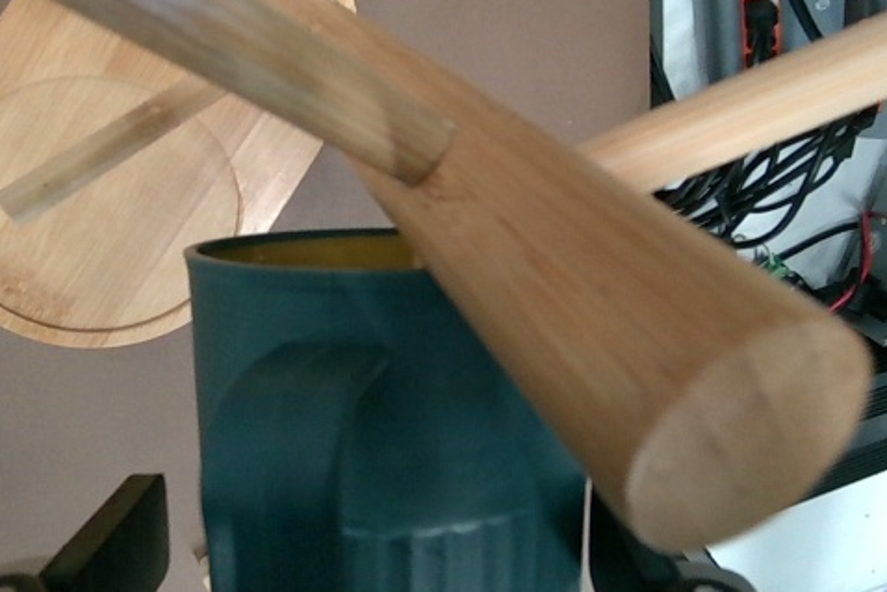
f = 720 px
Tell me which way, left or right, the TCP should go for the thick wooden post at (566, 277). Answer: right
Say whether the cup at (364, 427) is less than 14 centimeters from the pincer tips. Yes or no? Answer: yes
